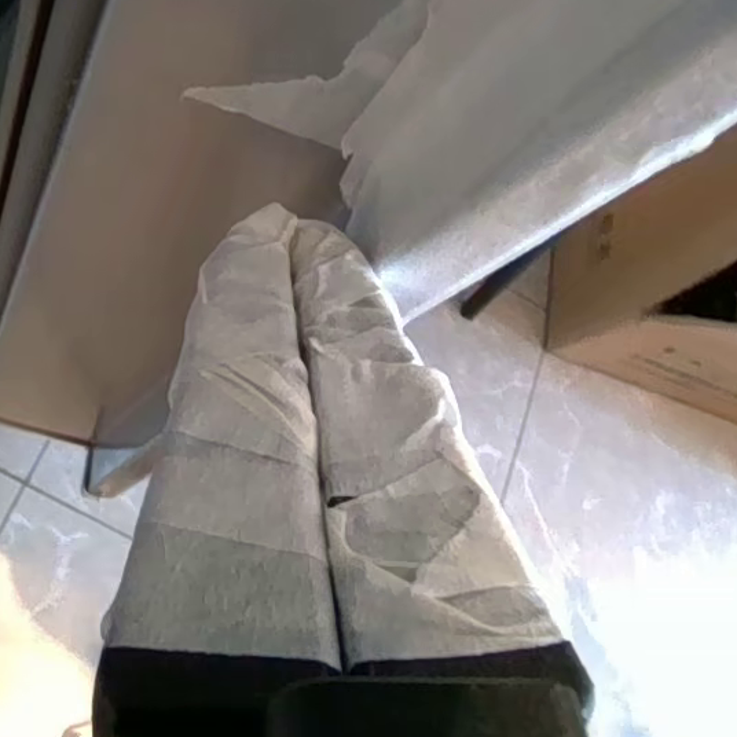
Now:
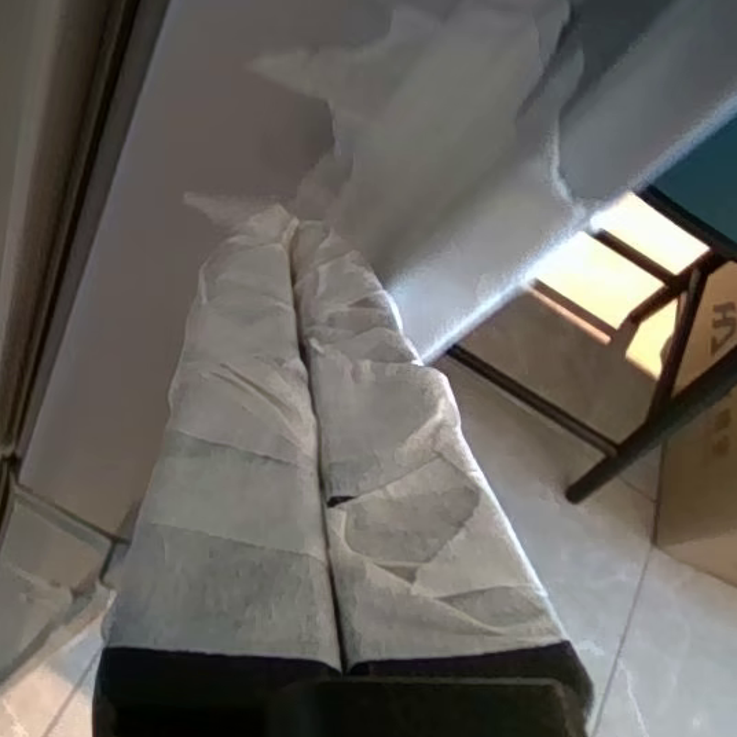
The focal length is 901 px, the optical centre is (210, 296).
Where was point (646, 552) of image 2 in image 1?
[538, 356]
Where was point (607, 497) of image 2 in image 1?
[499, 309]
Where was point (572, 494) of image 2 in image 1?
[467, 310]
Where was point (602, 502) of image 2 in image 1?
[495, 314]
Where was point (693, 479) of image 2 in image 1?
[578, 283]
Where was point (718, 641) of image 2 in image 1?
[605, 431]
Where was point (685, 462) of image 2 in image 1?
[570, 268]
